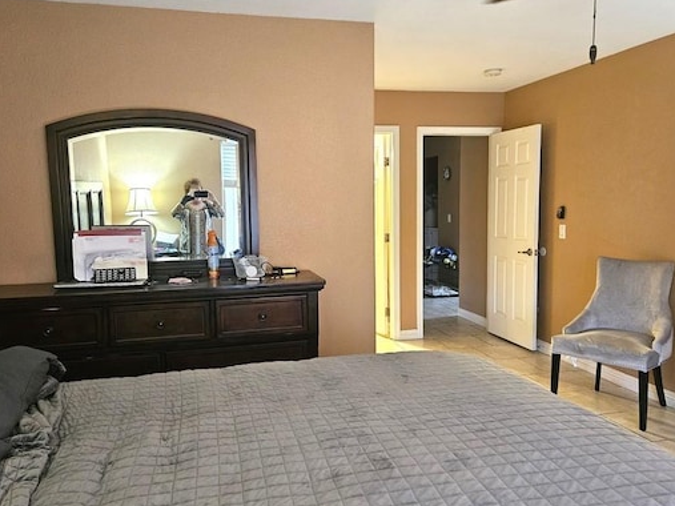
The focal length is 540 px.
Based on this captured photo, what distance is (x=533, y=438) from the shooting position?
1429mm

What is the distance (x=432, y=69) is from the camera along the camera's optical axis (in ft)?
14.4

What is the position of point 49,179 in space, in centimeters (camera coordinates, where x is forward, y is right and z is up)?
(291, -155, 40)

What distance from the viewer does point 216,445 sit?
1.43 metres

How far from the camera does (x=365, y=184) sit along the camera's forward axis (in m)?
3.34

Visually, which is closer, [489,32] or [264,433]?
[264,433]

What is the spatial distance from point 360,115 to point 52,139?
173 centimetres

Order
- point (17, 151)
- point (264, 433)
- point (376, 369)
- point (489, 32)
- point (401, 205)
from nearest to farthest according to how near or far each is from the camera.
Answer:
1. point (264, 433)
2. point (376, 369)
3. point (17, 151)
4. point (489, 32)
5. point (401, 205)

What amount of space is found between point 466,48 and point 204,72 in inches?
73.4

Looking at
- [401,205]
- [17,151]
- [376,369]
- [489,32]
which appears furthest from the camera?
[401,205]

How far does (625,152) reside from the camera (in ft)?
12.8

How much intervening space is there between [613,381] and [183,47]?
380 centimetres

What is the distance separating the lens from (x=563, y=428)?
150 cm

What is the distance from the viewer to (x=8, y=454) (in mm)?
1323

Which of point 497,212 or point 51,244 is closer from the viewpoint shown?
point 51,244

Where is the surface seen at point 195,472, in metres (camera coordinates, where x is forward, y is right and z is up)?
(1.29, -0.34, -0.53)

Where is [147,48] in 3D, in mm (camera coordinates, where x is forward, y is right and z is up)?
(2983, -1051, 1128)

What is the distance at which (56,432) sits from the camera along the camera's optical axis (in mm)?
1549

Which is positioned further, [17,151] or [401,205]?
[401,205]

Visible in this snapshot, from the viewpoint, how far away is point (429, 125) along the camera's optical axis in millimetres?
5277

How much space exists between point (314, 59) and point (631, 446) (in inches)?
103

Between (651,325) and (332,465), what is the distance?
3.03 metres

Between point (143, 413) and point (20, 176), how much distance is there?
1.86 meters
